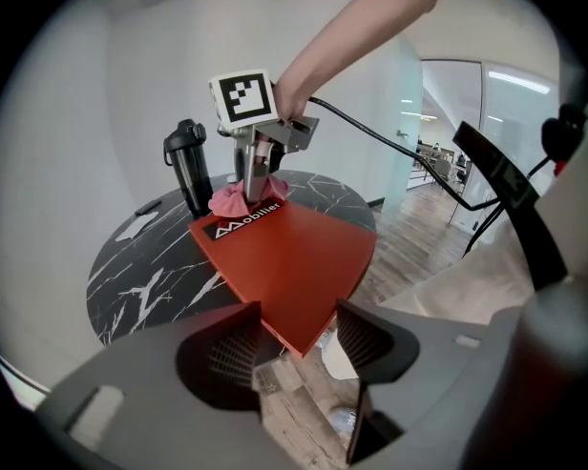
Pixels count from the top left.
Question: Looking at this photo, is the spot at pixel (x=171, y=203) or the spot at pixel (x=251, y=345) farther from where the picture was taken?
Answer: the spot at pixel (x=171, y=203)

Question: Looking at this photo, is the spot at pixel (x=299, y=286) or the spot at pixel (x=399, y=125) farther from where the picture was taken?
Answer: the spot at pixel (x=399, y=125)

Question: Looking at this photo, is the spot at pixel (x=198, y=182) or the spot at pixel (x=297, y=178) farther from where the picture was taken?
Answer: the spot at pixel (x=297, y=178)

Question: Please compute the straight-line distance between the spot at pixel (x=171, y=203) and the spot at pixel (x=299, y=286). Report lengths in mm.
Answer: 532 mm

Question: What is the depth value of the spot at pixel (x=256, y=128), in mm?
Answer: 142 mm

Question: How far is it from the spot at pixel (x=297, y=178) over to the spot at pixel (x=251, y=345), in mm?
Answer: 520 mm

